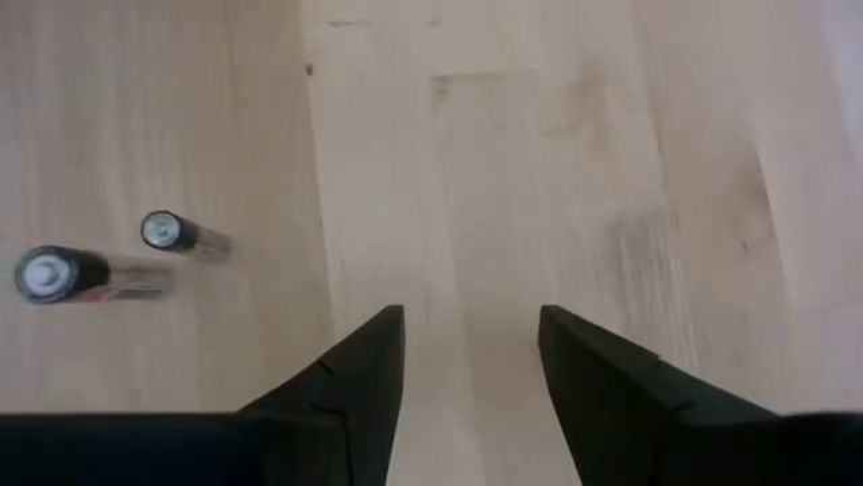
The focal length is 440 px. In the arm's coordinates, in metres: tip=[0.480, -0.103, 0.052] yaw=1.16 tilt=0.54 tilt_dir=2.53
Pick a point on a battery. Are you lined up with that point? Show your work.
Battery: pixel (64, 274)
Spot straight below the gripper: (450, 320)
Error right in the picture: about -0.102 m
Error up in the picture: about 0.010 m
Picture right, in the arm's axes = (cos(yaw), sin(yaw)) = (cos(1.16), sin(1.16)) = (0.399, 0.917)
Picture up, in the arm's axes = (-sin(yaw), cos(yaw)) = (-0.917, 0.399)
Move = error right * picture right + error up * picture up = -0.102 * (0.399, 0.917) + 0.010 * (-0.917, 0.399) = (-0.050, -0.090) m
Target = tip + move = (0.480, -0.103) + (-0.050, -0.090) = (0.430, -0.193) m
Distance to move = sqrt((-0.050)^2 + (-0.090)^2) = 0.103 m
Lined up (within 0.02 m)? 0.103 >= 0.02, so no
